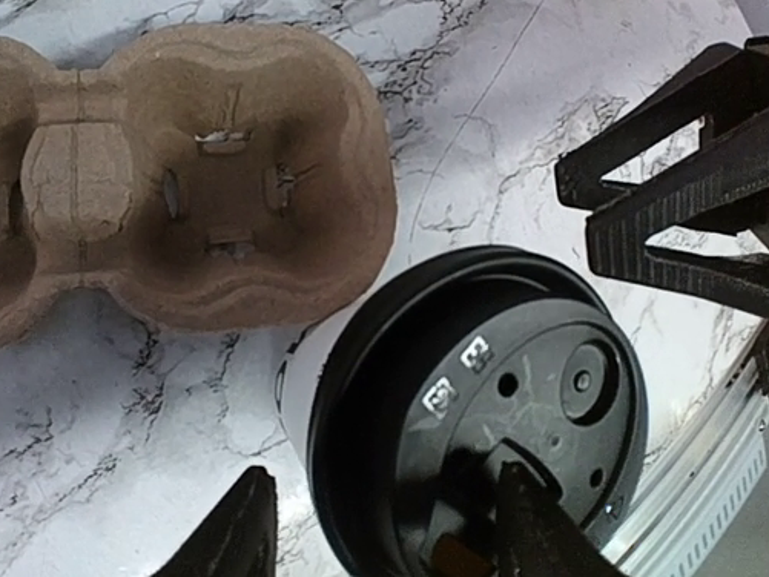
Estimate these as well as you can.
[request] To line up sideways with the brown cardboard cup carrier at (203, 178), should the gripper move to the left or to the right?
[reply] Left
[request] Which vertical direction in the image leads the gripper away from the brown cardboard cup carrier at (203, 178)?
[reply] Down
